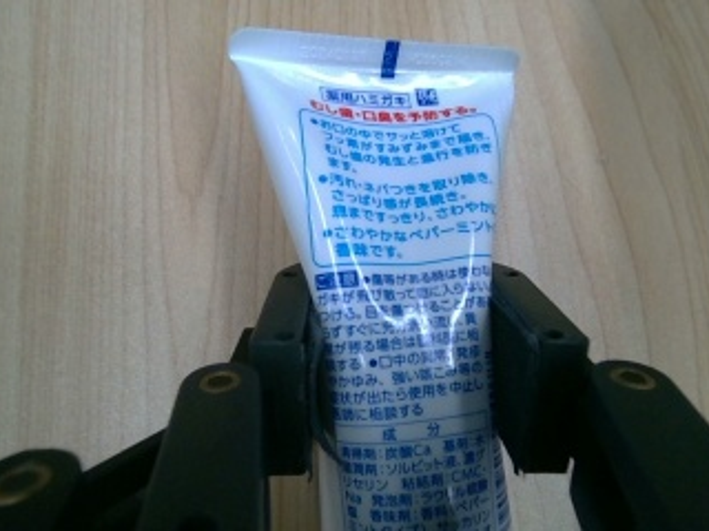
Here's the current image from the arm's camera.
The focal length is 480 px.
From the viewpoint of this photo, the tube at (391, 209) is eight centimetres away.
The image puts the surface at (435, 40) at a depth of thirteen centimetres.
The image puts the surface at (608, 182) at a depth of fourteen centimetres.
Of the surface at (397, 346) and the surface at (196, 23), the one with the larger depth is the surface at (196, 23).
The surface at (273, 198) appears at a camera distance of twelve centimetres.
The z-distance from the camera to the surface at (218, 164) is twelve centimetres.
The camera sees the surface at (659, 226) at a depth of fourteen centimetres.
